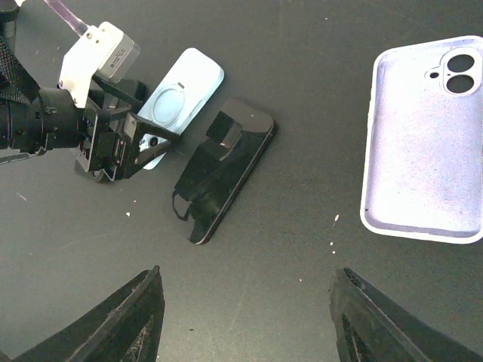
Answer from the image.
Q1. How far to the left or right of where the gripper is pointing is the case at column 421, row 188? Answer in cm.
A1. Roughly 12.6 centimetres right.

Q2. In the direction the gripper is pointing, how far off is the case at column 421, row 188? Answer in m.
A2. Something like 0.118 metres.

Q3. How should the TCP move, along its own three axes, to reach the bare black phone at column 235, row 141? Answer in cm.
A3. Shift 0.9 centimetres left, 2.2 centimetres down and 21.6 centimetres forward.

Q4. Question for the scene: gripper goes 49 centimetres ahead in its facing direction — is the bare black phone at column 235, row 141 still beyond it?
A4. No.

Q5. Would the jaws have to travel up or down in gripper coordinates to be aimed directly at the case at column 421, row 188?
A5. In the gripper frame, pointing straight at the case at column 421, row 188 requires the gripper to move down.

